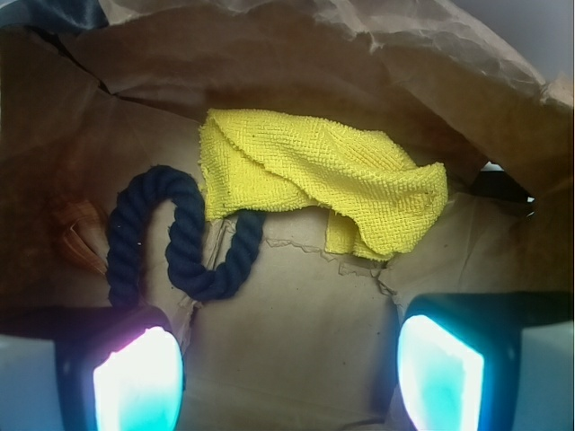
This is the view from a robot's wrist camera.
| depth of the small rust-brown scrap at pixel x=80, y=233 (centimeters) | 16.8 |
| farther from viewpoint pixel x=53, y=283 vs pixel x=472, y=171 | pixel x=53, y=283 |
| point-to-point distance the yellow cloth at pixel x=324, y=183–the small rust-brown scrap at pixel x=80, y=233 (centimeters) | 14.2 |
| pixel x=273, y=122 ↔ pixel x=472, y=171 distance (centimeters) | 10.8 |
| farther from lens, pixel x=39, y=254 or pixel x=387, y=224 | pixel x=39, y=254 |
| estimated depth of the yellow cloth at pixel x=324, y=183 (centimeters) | 15.2 |
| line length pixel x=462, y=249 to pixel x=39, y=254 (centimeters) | 25.0 |
